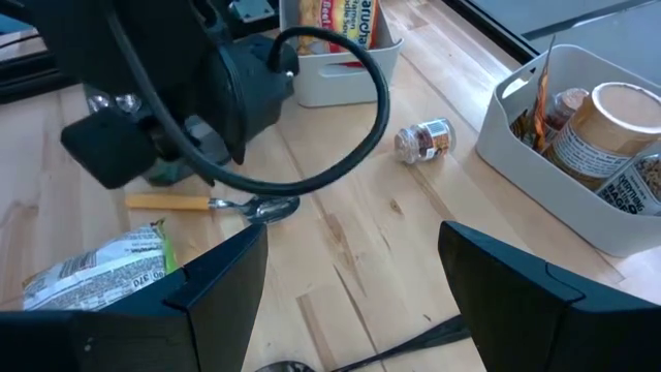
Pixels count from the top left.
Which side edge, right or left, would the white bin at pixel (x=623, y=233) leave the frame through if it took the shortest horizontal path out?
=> Right
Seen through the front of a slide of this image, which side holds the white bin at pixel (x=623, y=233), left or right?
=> Right
